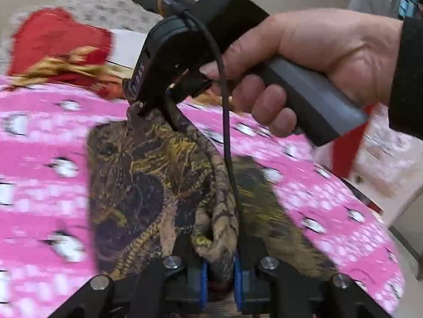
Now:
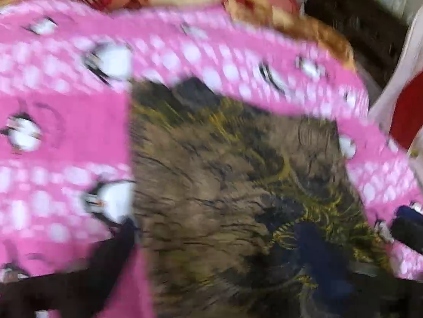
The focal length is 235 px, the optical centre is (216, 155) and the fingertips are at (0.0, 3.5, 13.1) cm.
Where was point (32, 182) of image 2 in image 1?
[75, 192]
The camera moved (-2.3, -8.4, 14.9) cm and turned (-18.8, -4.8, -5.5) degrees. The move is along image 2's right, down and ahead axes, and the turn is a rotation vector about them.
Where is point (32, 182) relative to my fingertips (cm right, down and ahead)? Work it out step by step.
Same point in image 1: (75, 192)
Lens distortion: significant, but it mostly cancels in the depth
Corrected for the turn = (75, 192) rotated by (18.8, 4.8, 5.5) degrees = (100, 102)
Disparity in y = 102 − 182 = -80 px
Pixels from centre = 102 − 155 = -53 px
Depth = (focal length × move down − pixels from centre × move ahead) / disparity = (235 × (-8.4) − (-53) × 14.9) / (-80) = (-1974 − (-789.7)) / (-80) = -1184.3 / (-80) = 14.8 cm
Right of the camera ≈ -15.0 cm
Down from the camera ≈ 2.2 cm
Offset = (right, down, depth) − fingertips = (-15.0, 2.2, 14.8) − (0.0, 3.5, 13.1) = (-15.0, -1.3, 1.7) cm
Between the fingers? no
